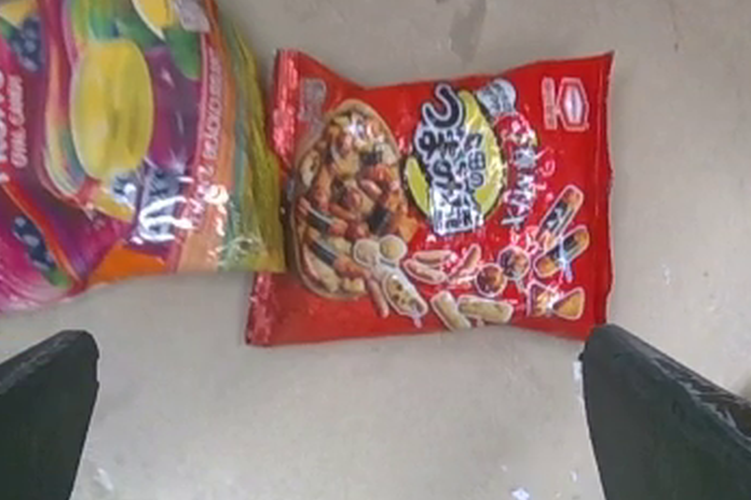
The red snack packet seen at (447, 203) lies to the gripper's right.
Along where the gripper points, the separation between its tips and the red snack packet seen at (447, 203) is 13.0 centimeters.
